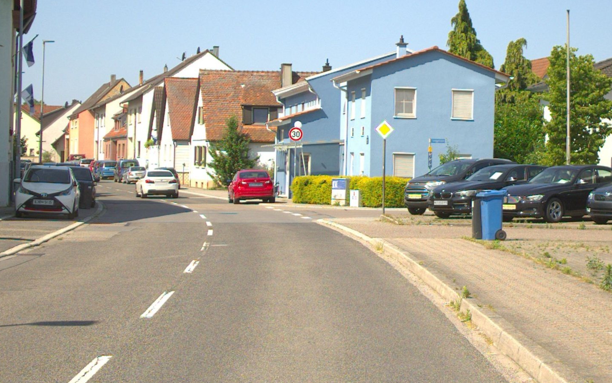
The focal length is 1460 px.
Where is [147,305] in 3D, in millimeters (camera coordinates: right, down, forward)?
(-1685, 1208, 15600)

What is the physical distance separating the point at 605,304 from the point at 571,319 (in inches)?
54.6

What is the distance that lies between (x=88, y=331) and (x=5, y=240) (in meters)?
15.1

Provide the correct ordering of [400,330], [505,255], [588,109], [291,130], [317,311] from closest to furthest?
[400,330] < [317,311] < [505,255] < [588,109] < [291,130]

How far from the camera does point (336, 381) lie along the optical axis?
10.3m

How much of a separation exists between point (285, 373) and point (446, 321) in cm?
374

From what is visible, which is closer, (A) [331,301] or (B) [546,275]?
(A) [331,301]

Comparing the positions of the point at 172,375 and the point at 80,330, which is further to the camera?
the point at 80,330

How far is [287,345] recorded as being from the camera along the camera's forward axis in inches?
482

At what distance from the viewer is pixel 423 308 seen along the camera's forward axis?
610 inches

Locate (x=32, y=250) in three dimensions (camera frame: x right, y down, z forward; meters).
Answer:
(-4.88, 1.05, 26.25)

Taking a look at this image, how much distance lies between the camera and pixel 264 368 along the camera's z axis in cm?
1086

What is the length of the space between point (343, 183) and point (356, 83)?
520 inches

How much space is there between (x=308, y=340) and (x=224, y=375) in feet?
7.07

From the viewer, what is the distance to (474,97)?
62.6 m

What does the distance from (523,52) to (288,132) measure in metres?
13.2

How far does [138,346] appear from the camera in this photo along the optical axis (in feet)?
40.2

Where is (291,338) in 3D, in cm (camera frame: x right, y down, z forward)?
(-13, 127, 1279)

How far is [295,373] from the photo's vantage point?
1065 centimetres

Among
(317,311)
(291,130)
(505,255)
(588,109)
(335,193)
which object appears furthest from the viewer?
(291,130)

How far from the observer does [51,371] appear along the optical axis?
10836 millimetres

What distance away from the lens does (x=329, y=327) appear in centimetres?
1355

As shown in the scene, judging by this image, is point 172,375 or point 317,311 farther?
point 317,311
